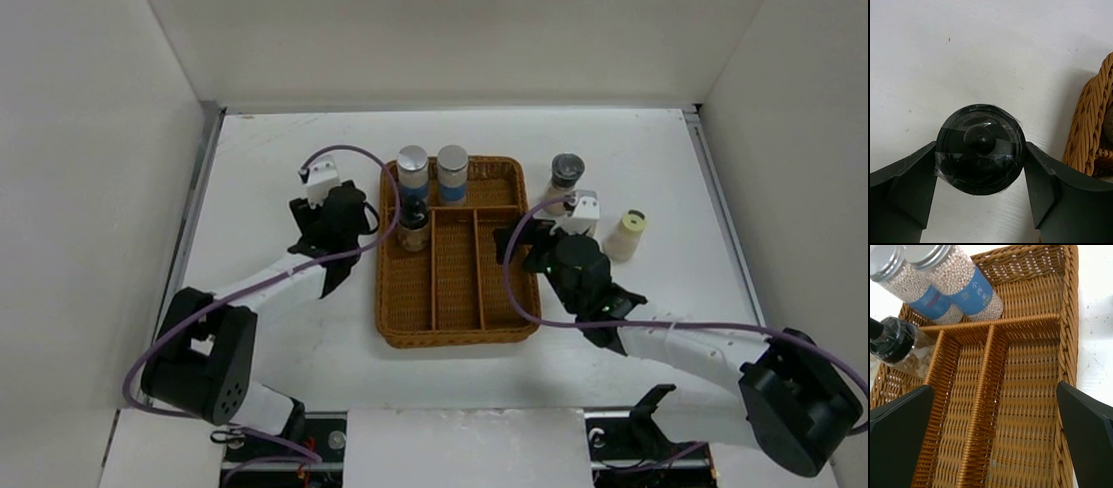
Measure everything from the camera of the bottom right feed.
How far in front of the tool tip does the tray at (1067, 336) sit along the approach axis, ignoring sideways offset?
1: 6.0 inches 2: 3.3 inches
2
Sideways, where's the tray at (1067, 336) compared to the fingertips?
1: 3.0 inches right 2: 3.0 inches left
1
